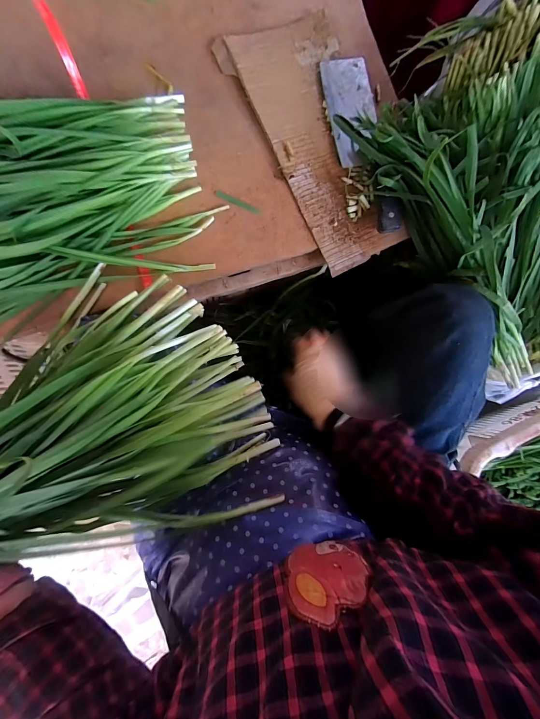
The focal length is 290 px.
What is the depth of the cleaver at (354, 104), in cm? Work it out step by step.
Opposite edges: (340, 58), (382, 233)
Physical size ≈ 25.8 cm
Size in the image = √((382 - 340)² + (233 - 58)²) = 180 px
Distance from the camera = focal length × physical size / size in the image = 290 × 25.8 / 180 = 41.6 cm
